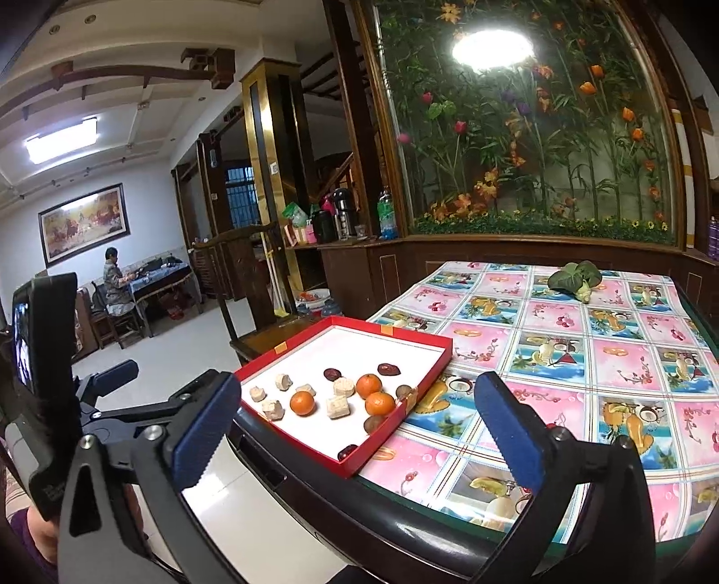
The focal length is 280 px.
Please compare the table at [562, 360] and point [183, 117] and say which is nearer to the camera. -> the table at [562, 360]
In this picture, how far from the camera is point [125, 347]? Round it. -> about 2.6 metres
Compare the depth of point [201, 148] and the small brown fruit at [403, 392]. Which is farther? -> point [201, 148]
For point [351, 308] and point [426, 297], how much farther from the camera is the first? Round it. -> about 1.3 metres
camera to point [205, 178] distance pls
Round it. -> about 3.2 metres
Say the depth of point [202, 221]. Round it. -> about 4.0 metres
